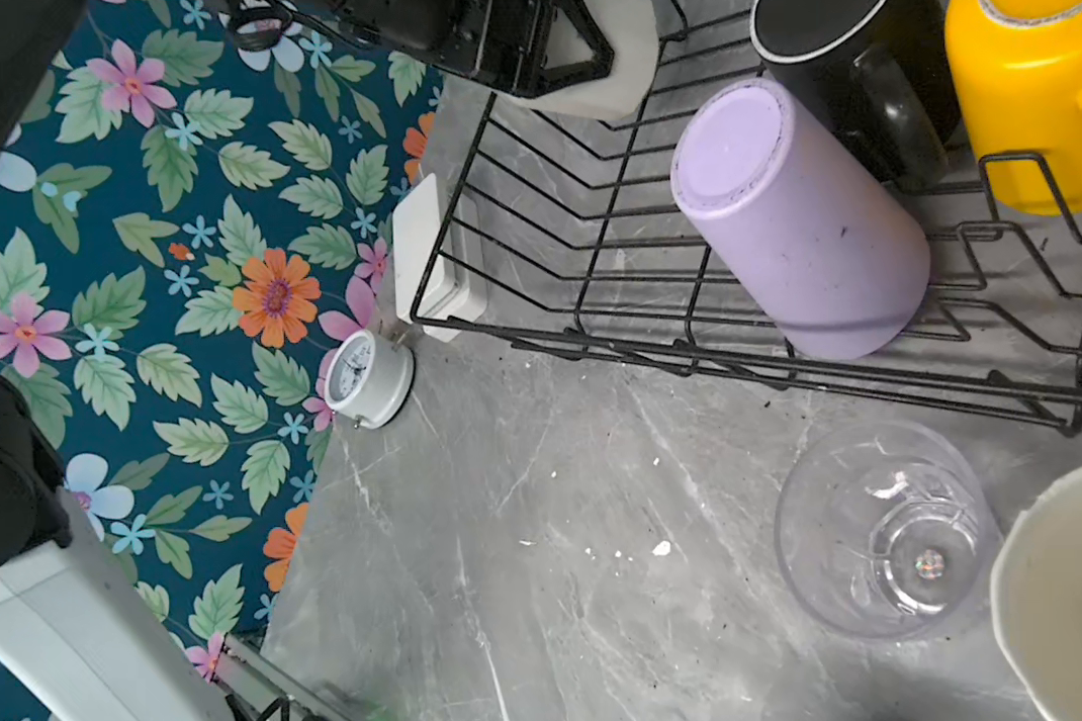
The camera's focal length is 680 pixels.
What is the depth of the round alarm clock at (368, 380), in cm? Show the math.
Physical size ≈ 7.9 cm
Opposite edges: (351, 418), (387, 340)
Apparent size = √((387 - 351)² + (418 - 340)²) = 86 px
Depth = focal length · physical size / apparent size = 680 · 7.9 / 86 = 62.5 cm
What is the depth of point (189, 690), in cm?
38.2
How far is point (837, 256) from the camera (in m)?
0.302
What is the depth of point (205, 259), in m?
0.727
